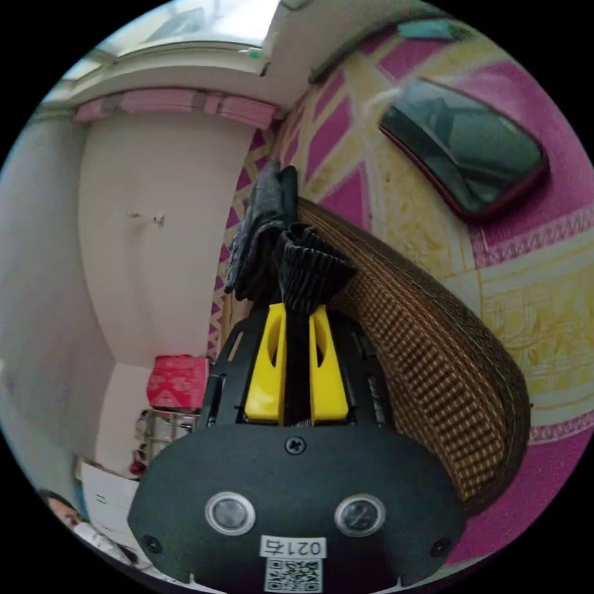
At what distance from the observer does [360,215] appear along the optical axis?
338 mm

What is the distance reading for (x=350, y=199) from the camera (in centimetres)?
36.9

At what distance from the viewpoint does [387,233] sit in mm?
273

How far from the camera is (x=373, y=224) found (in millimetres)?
303

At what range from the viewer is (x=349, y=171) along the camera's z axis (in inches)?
14.95

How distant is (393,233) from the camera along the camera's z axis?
10.33 inches

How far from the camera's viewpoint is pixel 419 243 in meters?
0.218

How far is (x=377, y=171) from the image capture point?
0.976ft

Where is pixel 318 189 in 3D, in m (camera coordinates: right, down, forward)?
(0.069, -0.337, 0.513)

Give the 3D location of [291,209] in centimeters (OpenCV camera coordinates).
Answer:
(-1.7, -27.1, 53.2)

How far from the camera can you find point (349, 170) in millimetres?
382
